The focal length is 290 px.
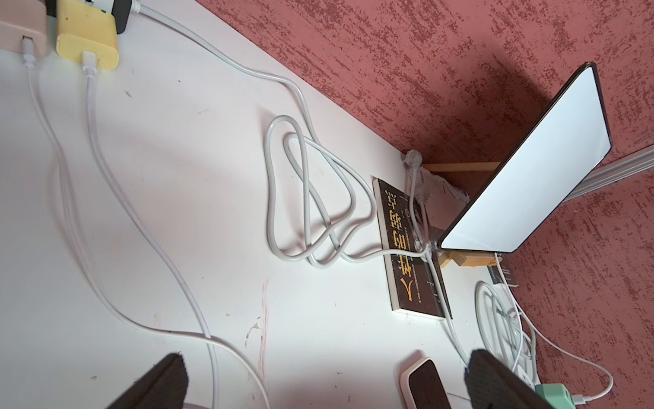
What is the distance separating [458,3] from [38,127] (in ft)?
1.608

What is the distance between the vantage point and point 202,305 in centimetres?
24.5

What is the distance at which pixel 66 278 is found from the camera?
19.5cm

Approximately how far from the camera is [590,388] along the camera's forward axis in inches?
24.92

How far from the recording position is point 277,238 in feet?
1.060

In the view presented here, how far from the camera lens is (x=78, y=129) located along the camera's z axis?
23.5cm

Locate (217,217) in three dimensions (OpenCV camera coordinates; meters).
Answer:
(-0.107, 0.012, 0.286)

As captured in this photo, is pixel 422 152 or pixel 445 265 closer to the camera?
pixel 445 265

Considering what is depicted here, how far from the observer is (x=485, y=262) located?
0.568 meters

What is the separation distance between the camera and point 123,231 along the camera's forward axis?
228 mm

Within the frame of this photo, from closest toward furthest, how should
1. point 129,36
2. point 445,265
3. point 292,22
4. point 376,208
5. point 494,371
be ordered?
point 494,371
point 129,36
point 292,22
point 376,208
point 445,265

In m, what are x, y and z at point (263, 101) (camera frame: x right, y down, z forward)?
(-0.088, -0.134, 0.402)

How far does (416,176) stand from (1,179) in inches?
23.40

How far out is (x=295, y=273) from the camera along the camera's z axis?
0.321 metres

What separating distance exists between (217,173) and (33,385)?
0.196 metres

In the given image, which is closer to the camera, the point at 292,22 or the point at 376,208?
the point at 292,22

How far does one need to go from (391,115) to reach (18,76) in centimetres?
50.2

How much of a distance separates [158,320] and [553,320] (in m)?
0.867

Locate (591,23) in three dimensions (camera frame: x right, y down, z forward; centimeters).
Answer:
(39.4, -25.2, 42.9)

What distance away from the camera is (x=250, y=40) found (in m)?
0.439

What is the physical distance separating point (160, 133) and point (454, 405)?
0.493 metres

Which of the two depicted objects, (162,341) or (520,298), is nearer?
(162,341)

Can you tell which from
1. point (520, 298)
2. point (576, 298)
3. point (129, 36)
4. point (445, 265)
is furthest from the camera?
point (520, 298)
